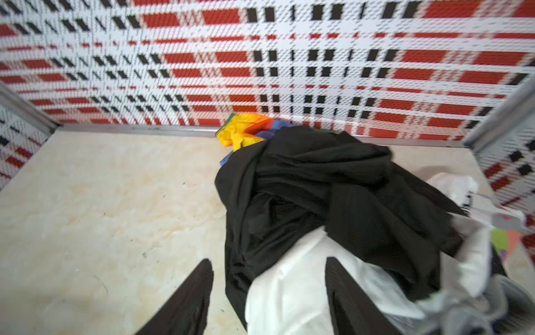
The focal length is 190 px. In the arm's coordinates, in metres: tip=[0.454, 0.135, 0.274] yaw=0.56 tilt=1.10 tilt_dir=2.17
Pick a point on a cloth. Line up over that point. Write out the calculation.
Cloth: pixel (303, 179)
Going straight down, the gripper lands at: (277, 292)
Offset right in the image ≈ 0.039 m
Offset up in the image ≈ 0.116 m
Image right, in the arm's axes = (cos(yaw), sin(yaw)) = (cos(0.56), sin(0.56)) = (0.847, 0.531)
Image up, in the arm's axes = (-sin(yaw), cos(yaw)) = (-0.531, 0.847)
Move = offset right × image right + offset up × image up = 0.039 × (0.847, 0.531) + 0.116 × (-0.531, 0.847) = (-0.029, 0.119) m
Target = tip + move = (0.454, 0.135) + (-0.029, 0.119) = (0.425, 0.254) m
Length of the move = √((-0.029)² + 0.119²) = 0.122 m
Lined up before the move (within 0.02 m)? 0.122 ≥ 0.02, so no
